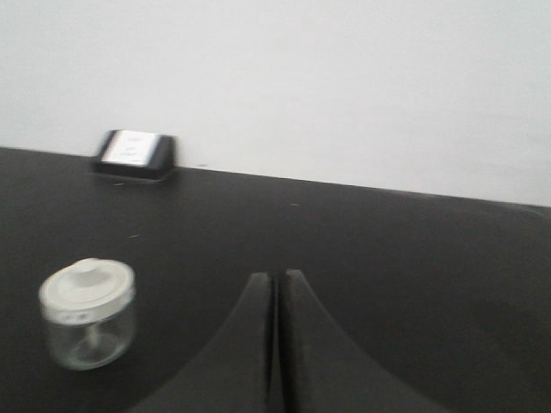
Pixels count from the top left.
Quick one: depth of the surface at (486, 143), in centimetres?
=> Somewhere near 82.4cm.
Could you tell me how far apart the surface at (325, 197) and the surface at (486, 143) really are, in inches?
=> It comes to 12.4in.
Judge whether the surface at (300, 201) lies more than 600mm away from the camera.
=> Yes.
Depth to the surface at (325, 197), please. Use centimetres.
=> It's roughly 84.4cm from the lens.
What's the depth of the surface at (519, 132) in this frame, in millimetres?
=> The camera is 807mm from the surface at (519, 132).
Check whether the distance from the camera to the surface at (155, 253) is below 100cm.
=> Yes.
